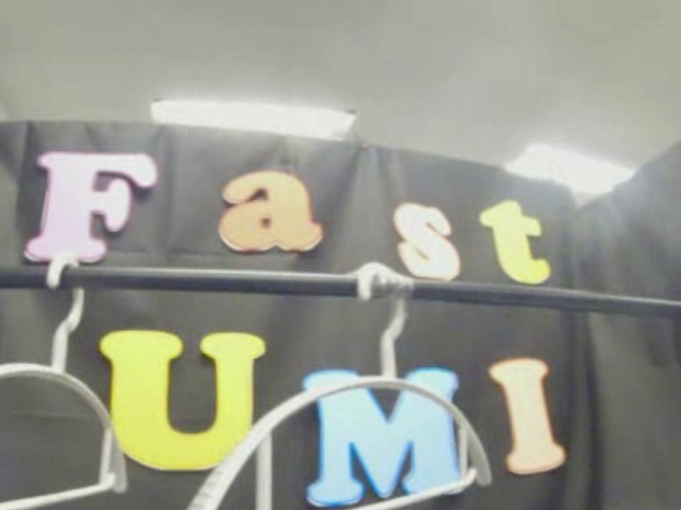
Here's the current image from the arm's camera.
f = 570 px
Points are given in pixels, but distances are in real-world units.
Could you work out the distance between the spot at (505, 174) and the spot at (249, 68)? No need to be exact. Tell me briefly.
About 1.9 m.
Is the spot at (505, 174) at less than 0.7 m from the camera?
no
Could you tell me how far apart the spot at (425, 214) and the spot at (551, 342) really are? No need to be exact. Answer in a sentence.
It comes to 0.4 m.
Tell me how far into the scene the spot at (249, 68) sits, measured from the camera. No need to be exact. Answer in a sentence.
The depth is 2.9 m.
